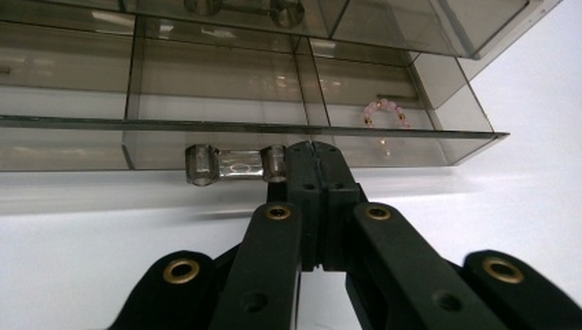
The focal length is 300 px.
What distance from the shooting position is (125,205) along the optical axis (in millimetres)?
101

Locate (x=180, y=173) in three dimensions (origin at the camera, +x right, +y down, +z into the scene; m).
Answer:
(-0.041, 0.003, 0.111)

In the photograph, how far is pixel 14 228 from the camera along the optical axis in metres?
0.089

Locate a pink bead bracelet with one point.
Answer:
(386,114)

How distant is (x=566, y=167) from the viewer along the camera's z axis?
0.184 m

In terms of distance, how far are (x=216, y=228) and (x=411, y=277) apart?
7.2cm

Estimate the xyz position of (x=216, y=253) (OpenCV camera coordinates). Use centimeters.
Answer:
(-2.6, 3.1, 10.3)

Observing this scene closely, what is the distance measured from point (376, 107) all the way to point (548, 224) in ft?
0.364

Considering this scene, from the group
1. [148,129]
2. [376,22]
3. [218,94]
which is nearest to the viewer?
[148,129]

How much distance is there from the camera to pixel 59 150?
8.1 centimetres

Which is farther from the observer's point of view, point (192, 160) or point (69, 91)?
point (69, 91)

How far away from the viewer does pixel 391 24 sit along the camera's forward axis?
11.2cm

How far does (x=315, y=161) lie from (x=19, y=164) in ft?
0.306

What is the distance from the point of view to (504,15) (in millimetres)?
117

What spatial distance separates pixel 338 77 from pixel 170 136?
0.331ft

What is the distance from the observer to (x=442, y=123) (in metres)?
0.161

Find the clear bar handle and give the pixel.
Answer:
[235, 164]

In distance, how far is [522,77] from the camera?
216 mm

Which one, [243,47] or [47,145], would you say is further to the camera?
[243,47]
